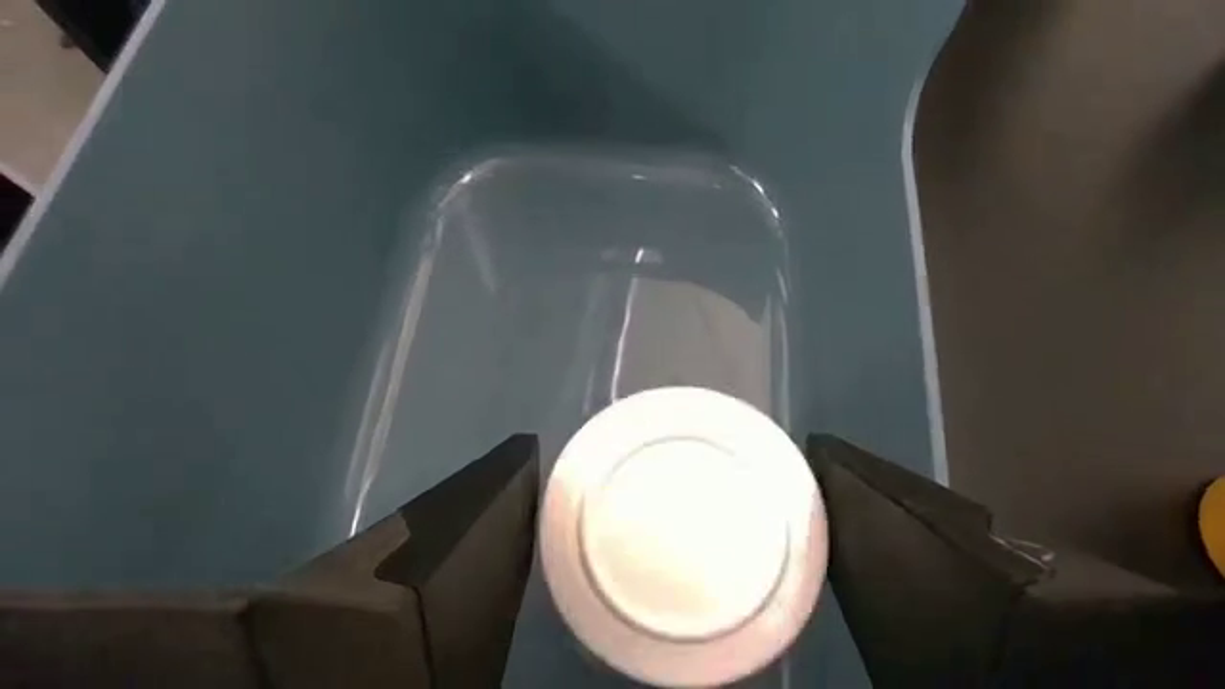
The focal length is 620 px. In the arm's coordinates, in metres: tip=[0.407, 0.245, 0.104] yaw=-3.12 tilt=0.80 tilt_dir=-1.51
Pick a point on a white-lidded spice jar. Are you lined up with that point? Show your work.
White-lidded spice jar: pixel (682, 536)
Where the gripper would land if it went straight down: (675, 458)
Offset right in the image ≈ 0.000 m
Offset up in the image ≈ -0.018 m
Image right, in the arm's axes = (cos(yaw), sin(yaw)) = (cos(-3.12), sin(-3.12)) = (-1.000, -0.022)
Image up, in the arm's axes = (-sin(yaw), cos(yaw)) = (0.022, -1.000)
Move = offset right · image right + offset up · image up = 0.000 · (-1.000, -0.022) + (-0.018) · (0.022, -1.000) = (0.000, 0.018) m
Target = tip + move = (0.407, 0.245) + (0.000, 0.018) = (0.407, 0.263) m
Distance to move = √(0.000² + 0.018²) = 0.018 m
Lined up (within 0.02 m)? 0.018 < 0.02, so yes
